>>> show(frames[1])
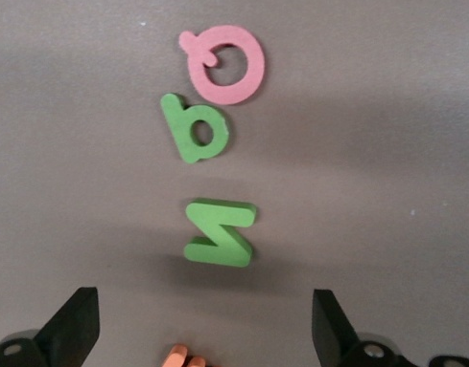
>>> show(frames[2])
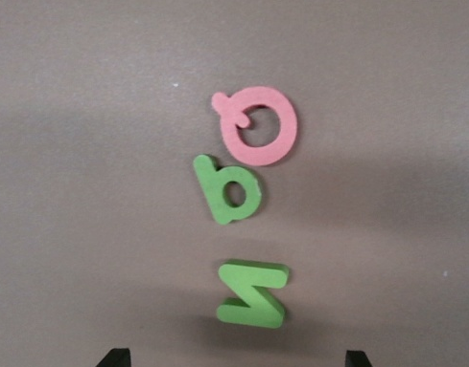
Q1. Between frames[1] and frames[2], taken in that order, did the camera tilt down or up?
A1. up

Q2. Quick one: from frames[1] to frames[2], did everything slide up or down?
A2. down

